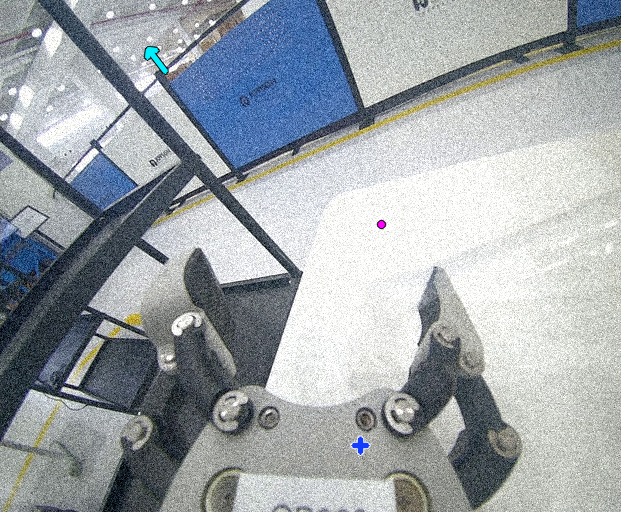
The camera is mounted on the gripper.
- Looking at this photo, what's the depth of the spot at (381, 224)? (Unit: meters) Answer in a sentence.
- Along the camera's viewing axis, the spot at (381, 224) is 0.27 metres out.
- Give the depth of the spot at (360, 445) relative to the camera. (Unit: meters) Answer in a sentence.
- The camera sees the spot at (360, 445) at a depth of 0.06 metres.
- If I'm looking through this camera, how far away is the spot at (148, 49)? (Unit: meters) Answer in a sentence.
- The spot at (148, 49) sits 3.41 metres from the camera.
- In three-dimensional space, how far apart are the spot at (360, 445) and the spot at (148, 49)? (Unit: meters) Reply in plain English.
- Straight-line distance, the spot at (360, 445) to the spot at (148, 49): 5.46 metres.
